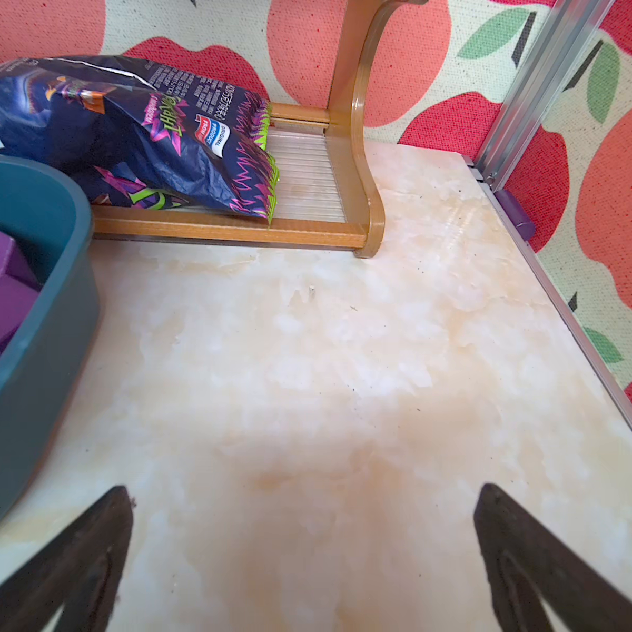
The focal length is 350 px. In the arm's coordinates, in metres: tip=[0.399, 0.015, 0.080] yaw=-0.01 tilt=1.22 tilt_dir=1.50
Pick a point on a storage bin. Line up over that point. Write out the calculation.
Storage bin: pixel (10, 438)
Spot straight below the gripper: (276, 556)
Offset right in the picture ≈ -0.096 m
Offset up in the picture ≈ 0.022 m
Picture right, in the arm's axes = (cos(yaw), sin(yaw)) = (cos(-0.01), sin(-0.01)) = (1.000, -0.010)
Picture up, in the arm's axes = (-sin(yaw), cos(yaw)) = (0.010, 1.000)
Move = offset right · picture right + offset up · picture up = -0.096 · (1.000, -0.010) + 0.022 · (0.010, 1.000) = (-0.096, 0.023) m
New position = tip + move = (0.399, 0.015) + (-0.096, 0.023) = (0.303, 0.038) m
Distance to move = √((-0.096)² + 0.023²) = 0.099 m
Already lined up (within 0.02 m)? 0.099 ≥ 0.02, so no
